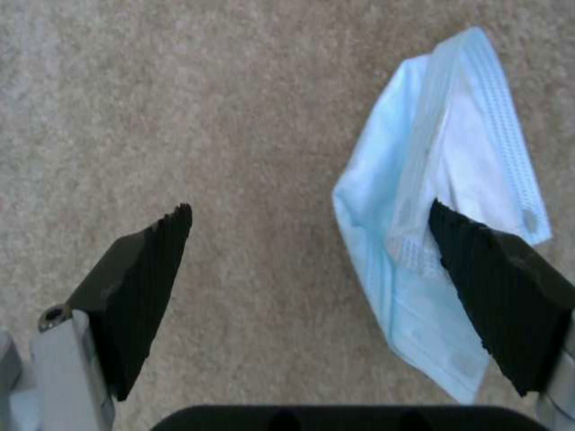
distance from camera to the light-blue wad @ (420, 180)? 12.7 centimeters.
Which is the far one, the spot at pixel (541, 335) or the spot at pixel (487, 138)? The spot at pixel (487, 138).
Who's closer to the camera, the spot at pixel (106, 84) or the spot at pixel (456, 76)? The spot at pixel (456, 76).
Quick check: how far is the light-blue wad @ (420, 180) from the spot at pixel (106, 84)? 16.7 centimeters.
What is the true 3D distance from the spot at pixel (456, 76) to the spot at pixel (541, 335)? 9.4 centimeters.
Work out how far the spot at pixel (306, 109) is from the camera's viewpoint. 15.1 centimeters.
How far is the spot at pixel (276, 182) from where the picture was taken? 14.9 centimeters.
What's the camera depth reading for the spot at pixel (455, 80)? 13.2 centimeters.
